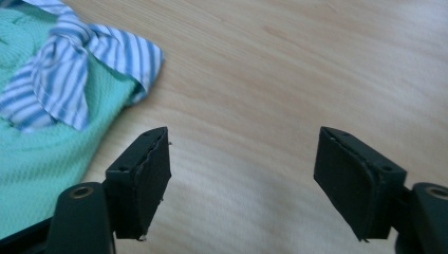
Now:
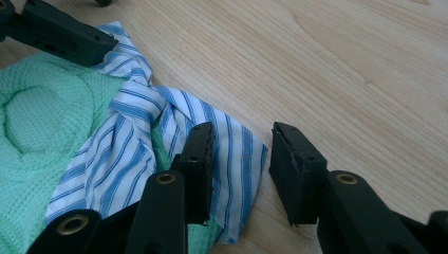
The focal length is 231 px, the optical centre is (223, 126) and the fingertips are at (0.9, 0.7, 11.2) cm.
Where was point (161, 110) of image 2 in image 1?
[89, 35]
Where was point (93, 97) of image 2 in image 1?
[32, 36]
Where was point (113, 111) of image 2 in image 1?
[53, 33]
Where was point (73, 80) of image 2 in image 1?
[11, 26]
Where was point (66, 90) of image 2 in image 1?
[7, 33]
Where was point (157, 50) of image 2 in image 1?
[87, 10]
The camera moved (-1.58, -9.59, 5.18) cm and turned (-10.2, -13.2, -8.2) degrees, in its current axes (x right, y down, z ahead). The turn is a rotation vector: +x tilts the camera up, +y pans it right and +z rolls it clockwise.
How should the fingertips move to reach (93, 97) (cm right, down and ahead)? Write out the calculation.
In image 1: (32, 36)
Lens distortion: small
Corrected for the turn = (32, 36) rotated by (10.2, 13.2, 8.2) degrees = (112, -20)
Parallax in y = -20 - 97 = -117 px
Pixels from centre = -20 - 126 = -146 px
Depth = (focal length * move down - pixels from centre * move ahead) / parallax = (231 * (-9.59) - (-146) * 5.18) / (-117) = (-2215.29 - (-756.28)) / (-117) = -1459.01 / (-117) = 12.5 cm
Right of the camera = (x - centre x) * depth / focal length = (93 - 223) * 12.5 / 231 = -7.0 cm
Down from the camera = (y - centre y) * depth / focal length = (97 - 126) * 12.5 / 231 = -1.6 cm
From the fingertips = (right, down, depth) - fingertips = (-7.0, -1.6, 12.5) - (0.9, 0.7, 11.2) = (-7.9, -2.3, 1.3) cm
Would closing now pinch that exact spot? no
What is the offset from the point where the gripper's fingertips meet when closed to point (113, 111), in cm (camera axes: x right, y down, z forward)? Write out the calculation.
In image 1: (53, 33)
Lens distortion: small
Corrected for the turn = (53, 33) rotated by (10.2, 13.2, 8.2) degrees = (129, -23)
Parallax in y = -23 - 111 = -134 px
Pixels from centre = -23 - 126 = -149 px
Depth = (focal length * move down - pixels from centre * move ahead) / parallax = (231 * (-9.59) - (-149) * 5.18) / (-134) = (-2215.29 - (-771.82)) / (-134) = -1443.47 / (-134) = 10.8 cm
Right of the camera = (x - centre x) * depth / focal length = (113 - 223) * 10.8 / 231 = -5.1 cm
Down from the camera = (y - centre y) * depth / focal length = (111 - 126) * 10.8 / 231 = -0.7 cm
From the fingertips = (right, down, depth) - fingertips = (-5.1, -0.7, 10.8) - (0.9, 0.7, 11.2) = (-6.0, -1.4, -0.4) cm
Would closing now pinch that exact spot? no
